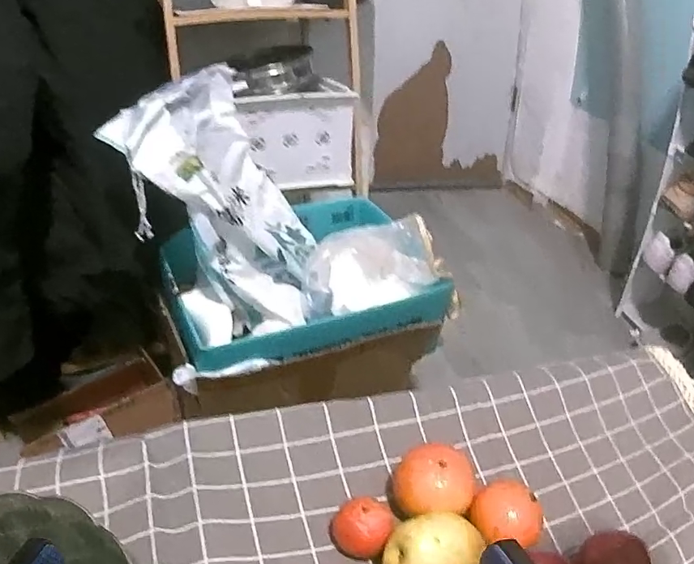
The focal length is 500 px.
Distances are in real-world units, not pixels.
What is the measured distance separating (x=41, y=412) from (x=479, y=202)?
5.324 ft

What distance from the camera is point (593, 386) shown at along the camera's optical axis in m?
0.479

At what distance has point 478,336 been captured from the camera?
1.165 meters

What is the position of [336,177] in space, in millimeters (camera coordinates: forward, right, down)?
(847, -14, -182)

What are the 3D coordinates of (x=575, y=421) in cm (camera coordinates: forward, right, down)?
(45.4, 23.6, 12.7)

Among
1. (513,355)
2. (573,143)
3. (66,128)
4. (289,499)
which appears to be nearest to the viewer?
(289,499)

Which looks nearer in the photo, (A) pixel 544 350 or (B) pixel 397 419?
(B) pixel 397 419

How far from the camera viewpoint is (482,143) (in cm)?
189.3

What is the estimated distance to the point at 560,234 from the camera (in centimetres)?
170.5

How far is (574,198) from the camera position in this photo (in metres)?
1.752

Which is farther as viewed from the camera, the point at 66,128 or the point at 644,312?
the point at 644,312

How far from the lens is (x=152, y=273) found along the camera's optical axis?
2.122ft

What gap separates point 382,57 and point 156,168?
1295 mm

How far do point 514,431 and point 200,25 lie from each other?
36.61 inches

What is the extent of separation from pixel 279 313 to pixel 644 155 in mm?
1354

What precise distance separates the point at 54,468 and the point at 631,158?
5.349 ft

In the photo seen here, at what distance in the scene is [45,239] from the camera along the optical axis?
22.87 inches

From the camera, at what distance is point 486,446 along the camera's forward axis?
0.424m

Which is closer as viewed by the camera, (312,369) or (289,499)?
(289,499)

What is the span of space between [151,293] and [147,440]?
1.047 ft

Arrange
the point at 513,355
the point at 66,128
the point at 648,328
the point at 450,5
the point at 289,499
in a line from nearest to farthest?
the point at 289,499
the point at 66,128
the point at 513,355
the point at 648,328
the point at 450,5

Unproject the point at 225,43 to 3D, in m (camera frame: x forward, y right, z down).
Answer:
(0.941, -0.227, -0.513)

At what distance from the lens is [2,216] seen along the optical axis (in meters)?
0.466
